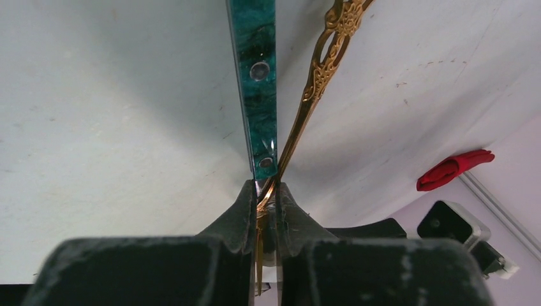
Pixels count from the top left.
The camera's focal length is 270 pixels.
Depth reading at the point at (x=11, y=171)? (Unit: inches) Tell me briefly.
Its depth is about 3.5 inches.
Estimate the distance between the camera and the point at (x=126, y=78). (Unit: inches) Tell me briefly.
Roughly 3.3 inches from the viewpoint.
From where this photo was taken, how far away is the point at (x=125, y=185)? (Unit: inches) Tell me briefly.
About 4.8 inches.
For this image, determine the depth of the point at (x=479, y=49). (Unit: inches) Tell me briefly.
Looks like 7.4 inches.
Is the gap between the camera and the point at (x=335, y=119) smaller than 4.7 inches? (yes/no)
no
